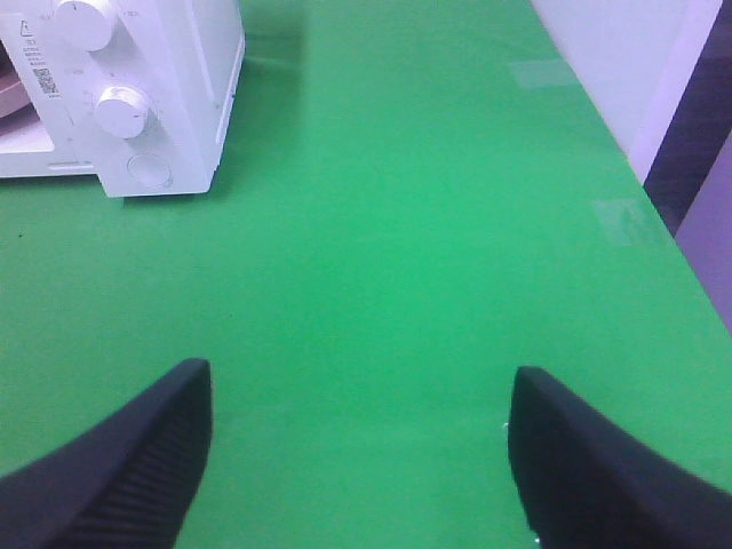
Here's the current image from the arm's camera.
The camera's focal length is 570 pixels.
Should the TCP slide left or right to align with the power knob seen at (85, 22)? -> Left
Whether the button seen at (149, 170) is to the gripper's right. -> No
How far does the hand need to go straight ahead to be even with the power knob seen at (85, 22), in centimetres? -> 31.8 centimetres
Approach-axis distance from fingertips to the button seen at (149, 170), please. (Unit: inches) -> 15.3 inches
